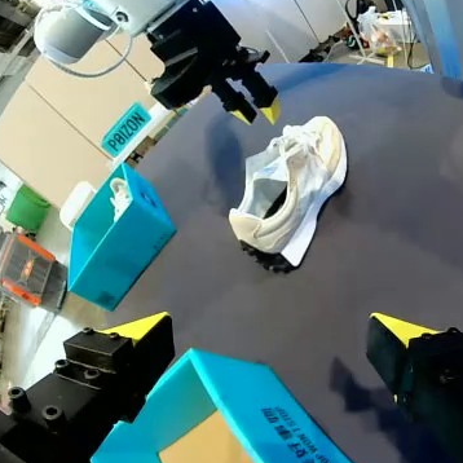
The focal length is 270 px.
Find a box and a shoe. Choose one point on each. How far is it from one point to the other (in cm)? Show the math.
Box: at (111, 252), depth ≈ 55.4 cm
Shoe: at (298, 172), depth ≈ 38.0 cm
Difference in the image plane ≈ 43.3 cm
Depth difference = 55.4 − 38.0 = 17.4 cm
Straight-line distance = √(difference in the image plane² + depth difference²) = √(43.3² + 17.4²) = 46.7 cm
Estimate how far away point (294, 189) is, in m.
0.376
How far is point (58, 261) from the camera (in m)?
3.082
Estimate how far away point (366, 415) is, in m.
0.237
